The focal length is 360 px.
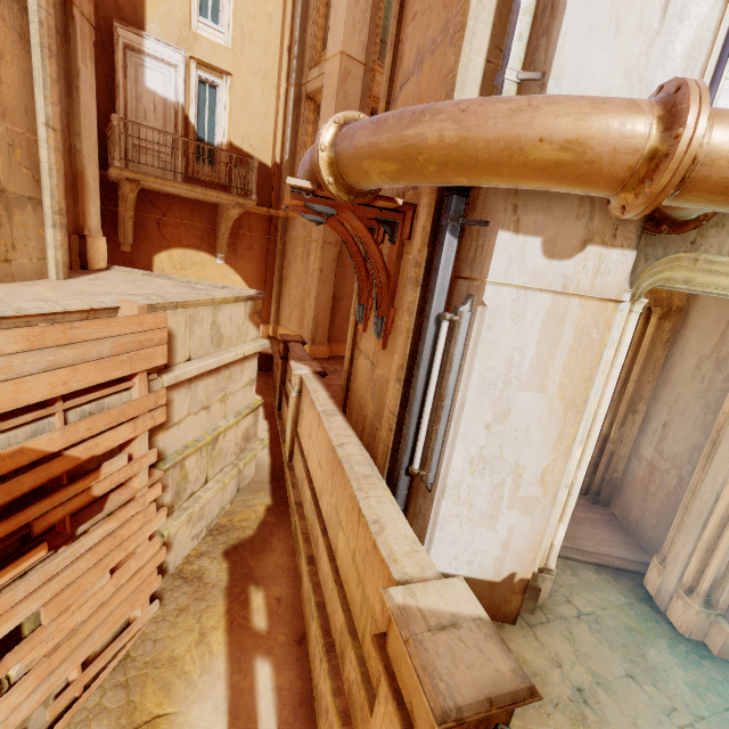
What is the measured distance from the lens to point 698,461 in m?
4.29

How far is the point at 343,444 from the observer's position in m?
4.10

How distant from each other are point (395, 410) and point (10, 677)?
13.3 ft

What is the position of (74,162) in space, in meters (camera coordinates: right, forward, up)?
(-4.64, 5.83, 3.23)

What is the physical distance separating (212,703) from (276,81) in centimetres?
1548

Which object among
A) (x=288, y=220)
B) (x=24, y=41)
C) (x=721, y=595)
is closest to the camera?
(x=721, y=595)

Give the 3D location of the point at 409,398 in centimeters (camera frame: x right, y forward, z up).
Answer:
(41, 336, -31)

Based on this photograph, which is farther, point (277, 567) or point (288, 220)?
point (288, 220)

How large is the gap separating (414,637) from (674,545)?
372cm

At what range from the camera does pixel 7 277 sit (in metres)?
4.00

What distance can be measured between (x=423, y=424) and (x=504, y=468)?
2.58 ft

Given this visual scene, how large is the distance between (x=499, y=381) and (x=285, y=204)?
3.54 m

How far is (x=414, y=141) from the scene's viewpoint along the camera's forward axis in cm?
248

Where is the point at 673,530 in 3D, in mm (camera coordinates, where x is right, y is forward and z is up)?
(3457, 4074, -1852)

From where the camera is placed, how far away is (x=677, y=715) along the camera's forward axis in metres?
2.96

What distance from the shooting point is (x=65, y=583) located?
135 inches

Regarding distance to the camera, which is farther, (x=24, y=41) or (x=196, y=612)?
(x=196, y=612)

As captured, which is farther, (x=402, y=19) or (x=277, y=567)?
(x=277, y=567)

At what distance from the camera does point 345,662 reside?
11.1 feet

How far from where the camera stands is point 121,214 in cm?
1024

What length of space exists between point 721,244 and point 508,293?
1.62m

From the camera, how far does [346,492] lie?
12.2 ft

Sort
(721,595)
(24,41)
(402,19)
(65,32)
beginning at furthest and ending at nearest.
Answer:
(65,32) > (402,19) > (24,41) > (721,595)
